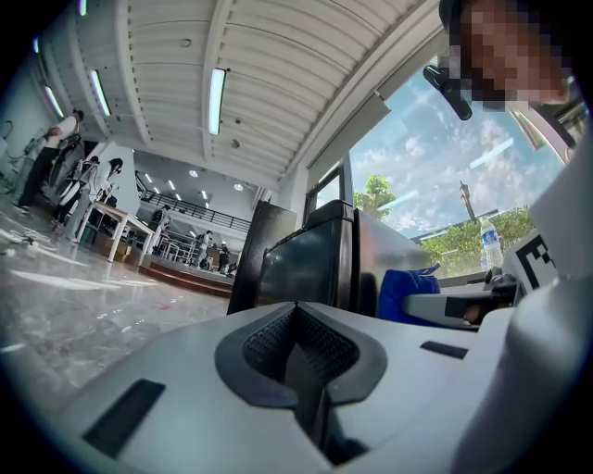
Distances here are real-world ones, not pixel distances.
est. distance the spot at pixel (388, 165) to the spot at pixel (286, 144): 2.2 meters
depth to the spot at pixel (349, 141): 1.6 meters
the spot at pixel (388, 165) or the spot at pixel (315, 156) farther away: the spot at pixel (315, 156)
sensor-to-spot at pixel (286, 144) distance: 2.6 meters
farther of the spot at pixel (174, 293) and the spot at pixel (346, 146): the spot at pixel (346, 146)
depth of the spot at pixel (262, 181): 3.6 meters
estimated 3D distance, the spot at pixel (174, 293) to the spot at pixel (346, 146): 2.8 meters
